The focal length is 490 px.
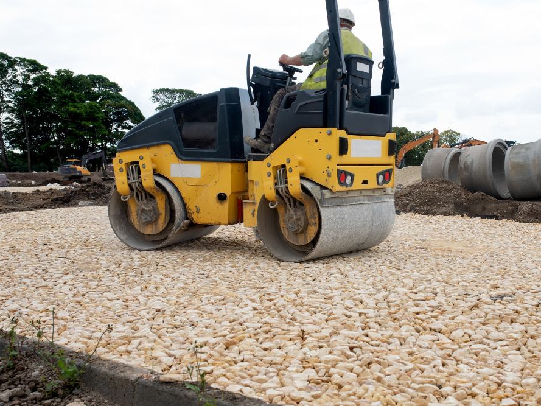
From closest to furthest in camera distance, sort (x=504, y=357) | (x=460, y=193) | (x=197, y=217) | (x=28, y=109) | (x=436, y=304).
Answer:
1. (x=504, y=357)
2. (x=436, y=304)
3. (x=197, y=217)
4. (x=460, y=193)
5. (x=28, y=109)

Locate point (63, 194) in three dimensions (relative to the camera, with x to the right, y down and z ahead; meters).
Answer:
(-6.72, -0.28, 16.11)

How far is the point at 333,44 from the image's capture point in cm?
479

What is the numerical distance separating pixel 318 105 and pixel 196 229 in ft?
8.22

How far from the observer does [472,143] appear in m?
19.7

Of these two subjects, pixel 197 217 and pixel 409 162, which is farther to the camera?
pixel 409 162

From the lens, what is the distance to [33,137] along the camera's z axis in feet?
121

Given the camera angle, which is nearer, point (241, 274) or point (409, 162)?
point (241, 274)

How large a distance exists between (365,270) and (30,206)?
11852mm

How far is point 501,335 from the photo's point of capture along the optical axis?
2.99 metres

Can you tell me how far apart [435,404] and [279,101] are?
152 inches

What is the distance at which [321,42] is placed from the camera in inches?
200

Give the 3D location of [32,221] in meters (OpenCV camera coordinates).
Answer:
(-4.36, 0.35, 9.11)

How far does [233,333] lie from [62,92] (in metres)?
37.3

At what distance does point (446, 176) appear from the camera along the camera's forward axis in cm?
1417

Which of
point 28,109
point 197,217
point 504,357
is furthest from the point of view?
point 28,109

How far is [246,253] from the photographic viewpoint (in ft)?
19.4

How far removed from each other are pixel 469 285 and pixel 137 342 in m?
2.72

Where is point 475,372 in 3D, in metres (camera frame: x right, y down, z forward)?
(1.06, 0.88, 2.53)

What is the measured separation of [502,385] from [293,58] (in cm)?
400

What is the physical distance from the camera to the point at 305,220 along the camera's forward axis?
17.0 feet

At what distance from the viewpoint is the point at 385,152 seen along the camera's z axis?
5.48 metres

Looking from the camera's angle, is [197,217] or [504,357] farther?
[197,217]
